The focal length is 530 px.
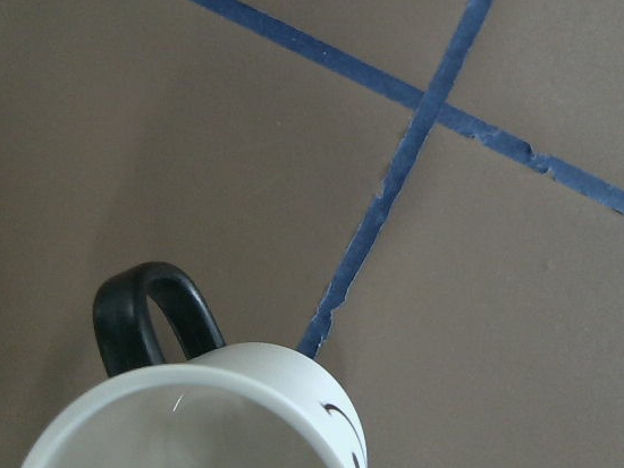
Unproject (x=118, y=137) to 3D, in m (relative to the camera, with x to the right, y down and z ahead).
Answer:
(-0.089, -0.044, 0.242)

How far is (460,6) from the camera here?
234 mm

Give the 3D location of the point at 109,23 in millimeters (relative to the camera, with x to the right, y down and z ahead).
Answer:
(-92, -96, 240)

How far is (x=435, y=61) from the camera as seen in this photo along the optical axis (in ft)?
0.773

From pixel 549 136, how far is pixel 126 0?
0.661 feet

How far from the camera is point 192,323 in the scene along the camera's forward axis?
0.605 ft

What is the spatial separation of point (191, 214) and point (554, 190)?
0.166 metres

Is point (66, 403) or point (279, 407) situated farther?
point (66, 403)

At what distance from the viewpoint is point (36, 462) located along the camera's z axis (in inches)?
4.91

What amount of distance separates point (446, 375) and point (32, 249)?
0.200m

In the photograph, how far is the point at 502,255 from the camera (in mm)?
239

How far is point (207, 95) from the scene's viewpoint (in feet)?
0.787

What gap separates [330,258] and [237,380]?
0.118m

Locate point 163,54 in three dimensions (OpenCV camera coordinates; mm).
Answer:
(-67, -82, 240)

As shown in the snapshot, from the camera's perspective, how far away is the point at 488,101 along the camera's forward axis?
23.5cm

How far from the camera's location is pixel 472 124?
236 millimetres

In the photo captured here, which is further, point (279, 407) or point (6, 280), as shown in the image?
point (6, 280)

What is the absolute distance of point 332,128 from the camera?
0.783 feet

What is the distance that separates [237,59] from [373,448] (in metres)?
0.190

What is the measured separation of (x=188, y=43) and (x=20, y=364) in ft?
0.552

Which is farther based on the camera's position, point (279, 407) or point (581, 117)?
point (581, 117)
